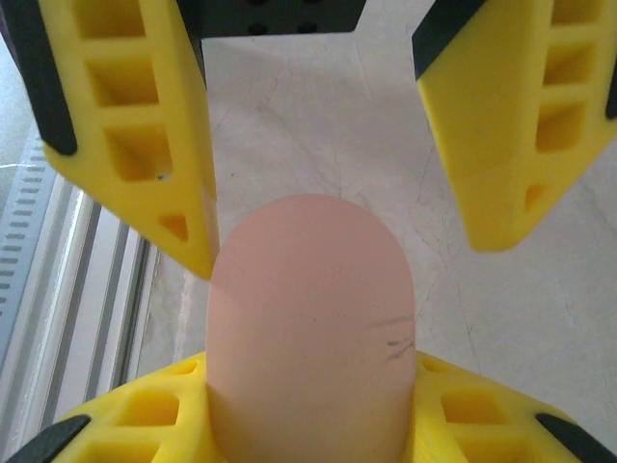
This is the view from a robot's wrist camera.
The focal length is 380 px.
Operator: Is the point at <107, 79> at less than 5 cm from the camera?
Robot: no
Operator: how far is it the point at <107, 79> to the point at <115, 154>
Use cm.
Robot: Estimated: 1.4 cm.
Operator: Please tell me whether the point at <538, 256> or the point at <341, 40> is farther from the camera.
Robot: The point at <341, 40>, I'd say.
